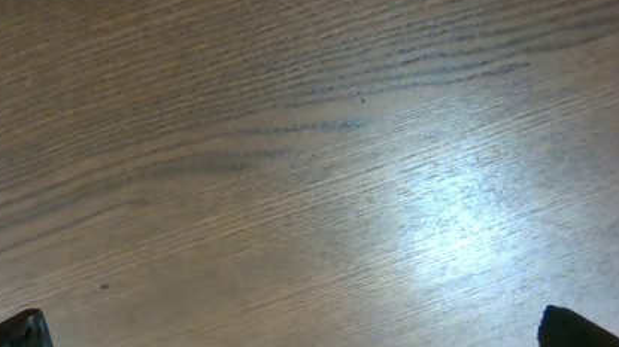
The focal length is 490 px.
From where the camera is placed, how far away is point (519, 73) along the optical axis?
21.3cm

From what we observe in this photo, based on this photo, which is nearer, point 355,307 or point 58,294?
point 58,294

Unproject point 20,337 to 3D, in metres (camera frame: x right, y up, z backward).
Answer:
(-0.051, -0.029, -0.082)

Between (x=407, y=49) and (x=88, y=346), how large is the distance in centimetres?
20.1

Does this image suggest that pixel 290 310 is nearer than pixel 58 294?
No

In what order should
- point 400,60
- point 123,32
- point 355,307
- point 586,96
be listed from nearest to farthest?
point 123,32, point 400,60, point 586,96, point 355,307

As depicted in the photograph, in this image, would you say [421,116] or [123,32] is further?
[421,116]

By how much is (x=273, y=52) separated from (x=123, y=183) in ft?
0.272

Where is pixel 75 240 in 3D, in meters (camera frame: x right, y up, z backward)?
(-0.102, -0.029, -0.205)

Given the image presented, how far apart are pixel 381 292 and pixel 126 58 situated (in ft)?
0.539

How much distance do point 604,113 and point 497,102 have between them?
0.056 meters

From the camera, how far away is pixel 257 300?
0.237m

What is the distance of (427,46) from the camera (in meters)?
0.200

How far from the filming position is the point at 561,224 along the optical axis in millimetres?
253

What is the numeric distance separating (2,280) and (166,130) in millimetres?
102

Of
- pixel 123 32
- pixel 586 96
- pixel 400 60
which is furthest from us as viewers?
pixel 586 96

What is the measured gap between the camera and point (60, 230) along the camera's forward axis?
20.2 cm

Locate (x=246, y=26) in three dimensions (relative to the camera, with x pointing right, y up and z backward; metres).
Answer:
(-0.024, 0.056, -0.182)

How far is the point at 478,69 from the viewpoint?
0.208m

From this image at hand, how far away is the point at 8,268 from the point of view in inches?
8.04

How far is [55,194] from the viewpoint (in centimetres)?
19.5

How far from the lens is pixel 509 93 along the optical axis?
0.216 metres
